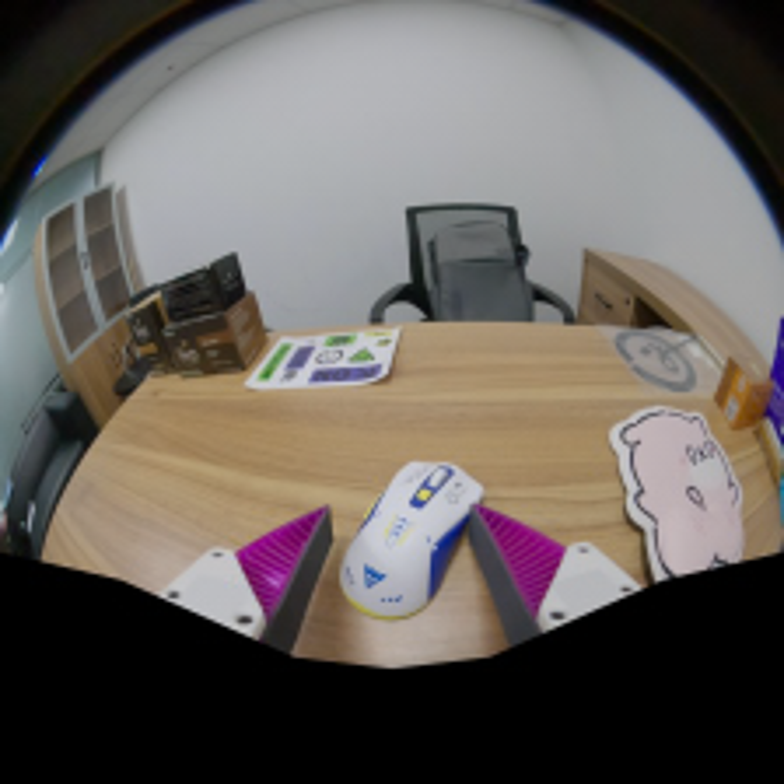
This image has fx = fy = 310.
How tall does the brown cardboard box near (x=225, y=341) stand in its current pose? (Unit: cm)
roughly 8.6 centimeters
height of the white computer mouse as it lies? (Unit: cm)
roughly 4.7 centimeters
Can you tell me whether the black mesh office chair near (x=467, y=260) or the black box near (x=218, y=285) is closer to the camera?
the black box
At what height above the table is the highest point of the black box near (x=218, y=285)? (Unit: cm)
roughly 15.4 centimeters
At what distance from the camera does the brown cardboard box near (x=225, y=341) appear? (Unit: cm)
roughly 38.9 centimeters
